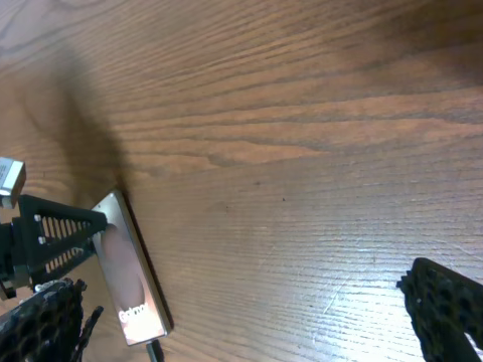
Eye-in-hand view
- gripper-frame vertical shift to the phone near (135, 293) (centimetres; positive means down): 18.0
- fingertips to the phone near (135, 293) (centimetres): 28.0
